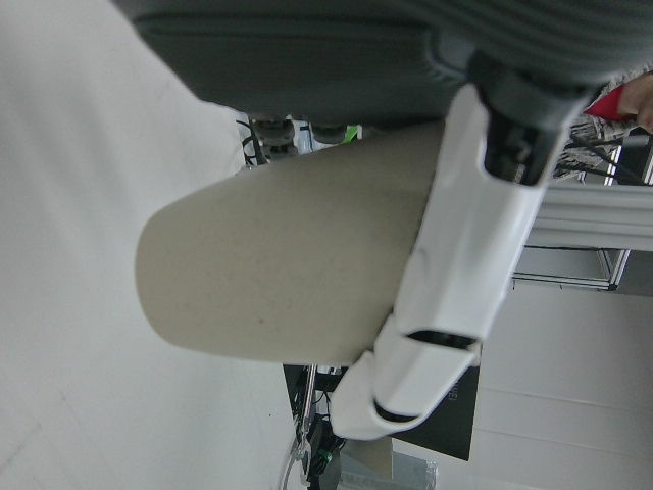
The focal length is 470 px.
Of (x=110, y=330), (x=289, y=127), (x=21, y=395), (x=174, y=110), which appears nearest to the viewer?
(x=289, y=127)

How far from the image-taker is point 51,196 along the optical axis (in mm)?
325

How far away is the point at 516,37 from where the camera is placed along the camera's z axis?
0.216 feet

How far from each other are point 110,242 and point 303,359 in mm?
311

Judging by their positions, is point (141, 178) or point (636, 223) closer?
point (141, 178)

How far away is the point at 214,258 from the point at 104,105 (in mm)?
302

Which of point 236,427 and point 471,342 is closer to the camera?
point 471,342

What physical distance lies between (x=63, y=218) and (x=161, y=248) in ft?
0.812

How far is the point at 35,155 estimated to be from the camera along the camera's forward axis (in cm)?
31.0

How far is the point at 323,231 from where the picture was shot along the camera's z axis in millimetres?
113

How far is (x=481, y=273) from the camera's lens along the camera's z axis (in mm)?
84

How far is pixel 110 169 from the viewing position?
37.7 cm

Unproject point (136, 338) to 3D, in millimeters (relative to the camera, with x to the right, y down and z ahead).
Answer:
(-173, 86, 424)

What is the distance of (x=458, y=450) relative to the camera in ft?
3.736

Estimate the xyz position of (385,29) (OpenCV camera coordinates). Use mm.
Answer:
(9, -34, 75)

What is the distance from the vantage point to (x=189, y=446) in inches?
20.76

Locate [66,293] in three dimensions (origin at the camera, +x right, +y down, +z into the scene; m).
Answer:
(-0.191, 0.037, 0.344)

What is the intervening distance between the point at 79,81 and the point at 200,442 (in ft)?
1.348

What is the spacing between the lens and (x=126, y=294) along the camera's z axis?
406mm

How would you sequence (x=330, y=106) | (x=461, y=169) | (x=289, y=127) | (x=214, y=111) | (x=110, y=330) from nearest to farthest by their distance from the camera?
(x=461, y=169) → (x=330, y=106) → (x=289, y=127) → (x=110, y=330) → (x=214, y=111)

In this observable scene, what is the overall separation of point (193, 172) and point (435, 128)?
0.418m

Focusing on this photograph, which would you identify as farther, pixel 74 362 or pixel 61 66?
pixel 74 362

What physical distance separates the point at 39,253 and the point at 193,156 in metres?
0.203
